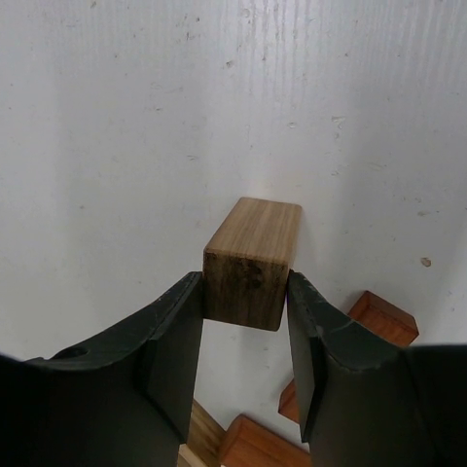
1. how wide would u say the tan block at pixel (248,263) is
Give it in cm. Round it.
About 3 cm, judging by the image.
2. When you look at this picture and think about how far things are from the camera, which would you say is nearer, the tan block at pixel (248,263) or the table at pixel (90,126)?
Looks like the tan block.
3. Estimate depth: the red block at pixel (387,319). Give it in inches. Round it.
The camera is 7 in from the red block at pixel (387,319).
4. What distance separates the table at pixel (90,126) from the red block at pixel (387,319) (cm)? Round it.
17 cm or so.
